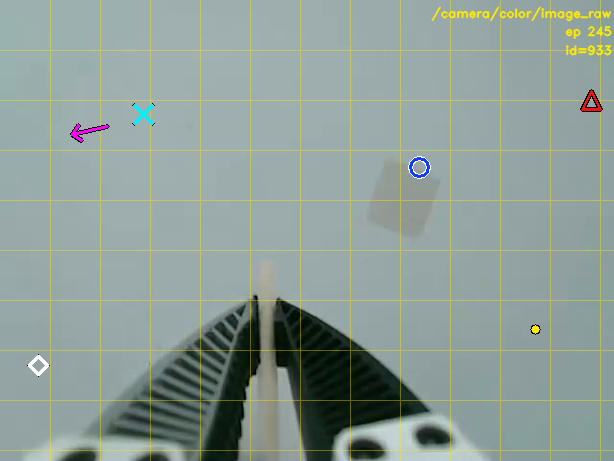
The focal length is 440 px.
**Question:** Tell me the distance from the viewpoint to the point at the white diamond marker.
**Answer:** 30.7cm

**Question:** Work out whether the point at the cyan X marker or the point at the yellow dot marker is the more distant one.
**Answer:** The point at the yellow dot marker

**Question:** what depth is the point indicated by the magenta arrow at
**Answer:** 28.6cm

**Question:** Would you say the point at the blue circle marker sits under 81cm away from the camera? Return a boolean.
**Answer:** True

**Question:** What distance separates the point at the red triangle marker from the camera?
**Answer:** 34.5cm

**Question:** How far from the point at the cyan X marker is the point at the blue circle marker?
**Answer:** 20.3cm

